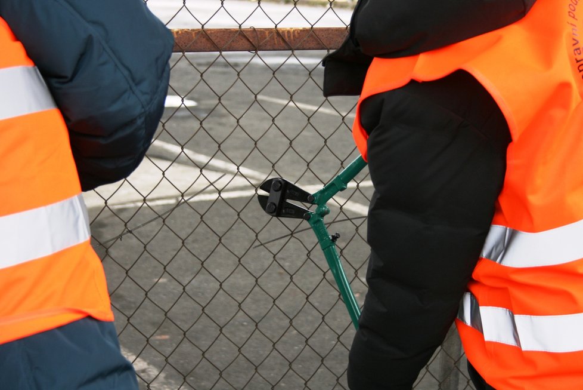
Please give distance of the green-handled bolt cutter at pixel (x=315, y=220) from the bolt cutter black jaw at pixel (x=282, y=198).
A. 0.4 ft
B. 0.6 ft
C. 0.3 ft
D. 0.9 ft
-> C.
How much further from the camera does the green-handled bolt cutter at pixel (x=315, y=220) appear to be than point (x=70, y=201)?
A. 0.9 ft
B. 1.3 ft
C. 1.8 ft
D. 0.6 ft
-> C.
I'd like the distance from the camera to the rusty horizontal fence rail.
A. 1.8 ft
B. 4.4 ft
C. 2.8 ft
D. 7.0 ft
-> D.
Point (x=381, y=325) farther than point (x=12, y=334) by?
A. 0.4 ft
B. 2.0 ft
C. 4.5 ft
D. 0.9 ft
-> D.
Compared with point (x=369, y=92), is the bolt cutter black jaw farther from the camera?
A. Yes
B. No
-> A.
